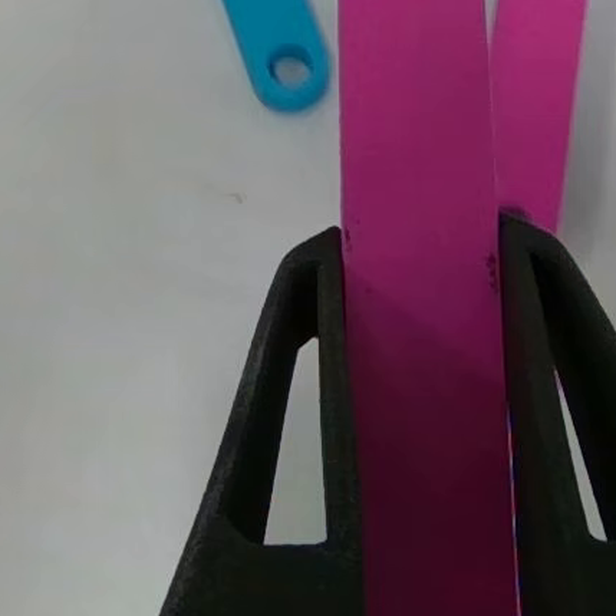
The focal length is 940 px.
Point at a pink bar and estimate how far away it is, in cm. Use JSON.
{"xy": [417, 53], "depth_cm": 12.6}
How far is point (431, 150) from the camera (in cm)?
12.4
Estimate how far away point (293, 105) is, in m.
0.210
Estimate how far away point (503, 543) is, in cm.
11.5
